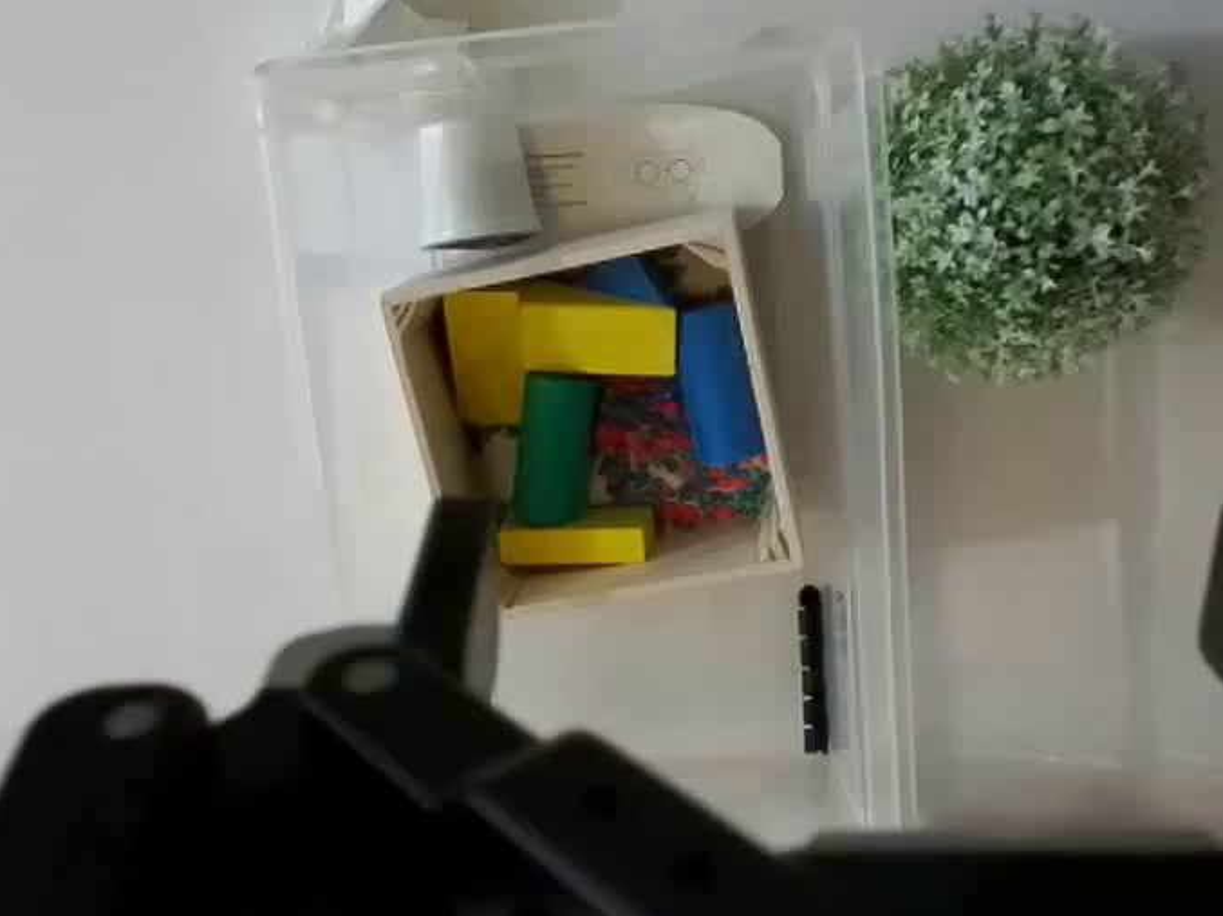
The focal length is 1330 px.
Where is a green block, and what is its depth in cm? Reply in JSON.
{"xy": [559, 396], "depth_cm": 51.8}
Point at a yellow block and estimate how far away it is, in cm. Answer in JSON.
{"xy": [598, 333], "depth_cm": 50.8}
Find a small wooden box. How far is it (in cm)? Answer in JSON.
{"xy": [703, 555], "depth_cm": 51.6}
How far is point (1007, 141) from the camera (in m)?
0.413
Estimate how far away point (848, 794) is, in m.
0.586
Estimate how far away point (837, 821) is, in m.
0.590
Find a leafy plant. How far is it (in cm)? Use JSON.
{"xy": [1048, 130], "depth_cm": 41.1}
